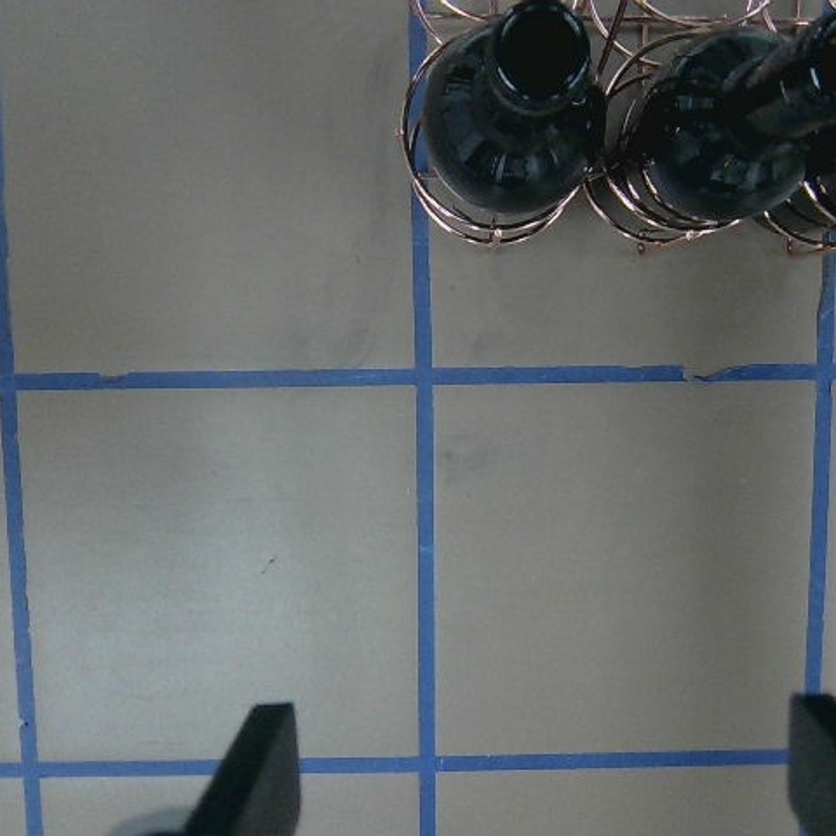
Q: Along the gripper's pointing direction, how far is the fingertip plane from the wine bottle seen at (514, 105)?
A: about 2.9 inches
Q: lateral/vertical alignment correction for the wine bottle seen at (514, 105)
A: left by 0.1 inches / up by 5.4 inches
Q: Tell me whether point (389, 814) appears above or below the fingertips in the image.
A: below
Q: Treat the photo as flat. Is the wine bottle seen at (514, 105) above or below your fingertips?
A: above
